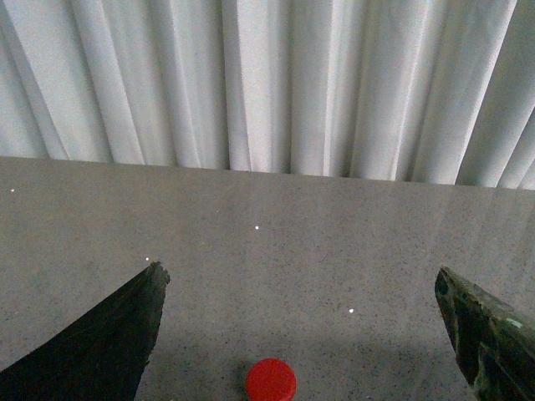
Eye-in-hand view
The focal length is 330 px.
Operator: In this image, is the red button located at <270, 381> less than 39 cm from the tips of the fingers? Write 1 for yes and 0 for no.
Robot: 1
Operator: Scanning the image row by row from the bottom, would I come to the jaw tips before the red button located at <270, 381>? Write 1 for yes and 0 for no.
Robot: 0
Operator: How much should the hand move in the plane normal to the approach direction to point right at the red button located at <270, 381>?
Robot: left 0.6 cm; down 16.6 cm
